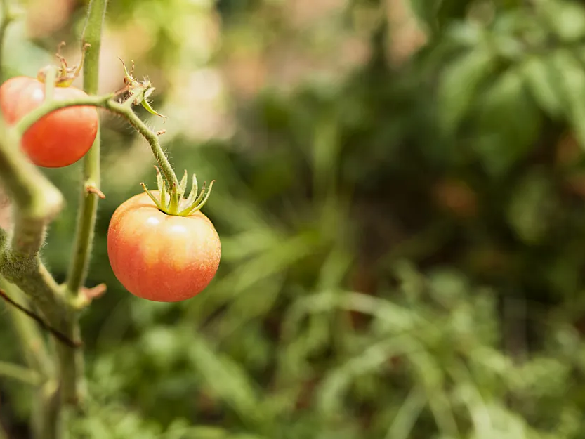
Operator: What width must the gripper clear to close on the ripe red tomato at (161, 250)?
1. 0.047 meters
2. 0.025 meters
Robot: 1
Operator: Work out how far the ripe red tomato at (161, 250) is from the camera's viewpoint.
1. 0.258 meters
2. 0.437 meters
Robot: 1
